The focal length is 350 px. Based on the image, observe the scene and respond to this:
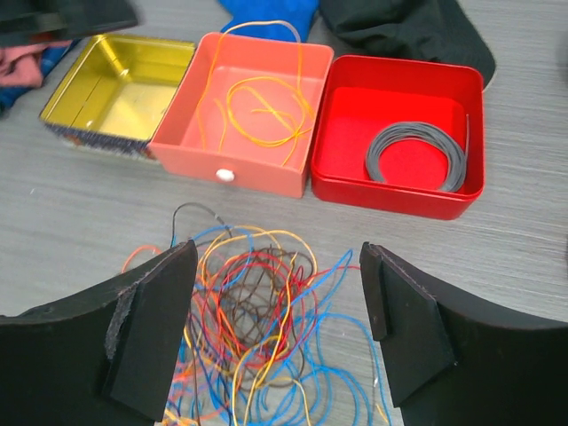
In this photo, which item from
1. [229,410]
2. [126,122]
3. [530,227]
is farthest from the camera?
[126,122]

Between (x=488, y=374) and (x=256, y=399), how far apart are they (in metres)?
0.33

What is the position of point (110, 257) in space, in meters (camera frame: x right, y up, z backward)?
(-0.210, -0.054, -0.415)

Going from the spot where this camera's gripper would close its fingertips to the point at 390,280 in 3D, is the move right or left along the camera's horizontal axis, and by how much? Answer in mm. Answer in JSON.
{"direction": "right", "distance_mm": 39}

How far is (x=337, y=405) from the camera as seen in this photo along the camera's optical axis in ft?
1.10

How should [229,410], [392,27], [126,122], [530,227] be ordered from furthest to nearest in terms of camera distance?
[126,122], [392,27], [530,227], [229,410]

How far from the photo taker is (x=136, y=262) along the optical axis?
41.1 centimetres

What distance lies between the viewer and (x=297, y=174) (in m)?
0.37

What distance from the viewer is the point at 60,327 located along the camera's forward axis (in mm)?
62

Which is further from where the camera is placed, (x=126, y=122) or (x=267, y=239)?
(x=126, y=122)

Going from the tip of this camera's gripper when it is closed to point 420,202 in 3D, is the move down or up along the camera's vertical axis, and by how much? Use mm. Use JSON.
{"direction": "up", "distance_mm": 29}

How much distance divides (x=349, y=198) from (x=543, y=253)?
0.22 m

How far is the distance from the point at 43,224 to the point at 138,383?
0.44 meters

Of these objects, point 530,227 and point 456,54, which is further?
point 456,54

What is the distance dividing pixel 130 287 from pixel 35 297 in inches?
15.95

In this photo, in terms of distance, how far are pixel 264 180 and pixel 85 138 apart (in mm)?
246

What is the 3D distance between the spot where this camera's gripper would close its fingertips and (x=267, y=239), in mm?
262

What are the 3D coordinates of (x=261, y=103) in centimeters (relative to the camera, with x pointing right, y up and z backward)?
(-3.4, 15.6, -49.5)

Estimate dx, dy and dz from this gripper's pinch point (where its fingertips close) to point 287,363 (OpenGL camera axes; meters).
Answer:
(0.005, -0.135, -0.202)

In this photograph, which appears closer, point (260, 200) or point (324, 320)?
point (324, 320)

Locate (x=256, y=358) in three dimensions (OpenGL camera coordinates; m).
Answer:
(-0.030, -0.149, -0.352)

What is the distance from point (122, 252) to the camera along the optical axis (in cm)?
41.7

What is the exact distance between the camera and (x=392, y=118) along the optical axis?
0.47 m

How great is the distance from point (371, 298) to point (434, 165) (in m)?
0.34

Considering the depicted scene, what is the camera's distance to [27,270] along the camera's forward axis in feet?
1.37

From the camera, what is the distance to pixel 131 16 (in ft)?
0.89

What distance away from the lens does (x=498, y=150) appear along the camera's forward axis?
1.437 ft
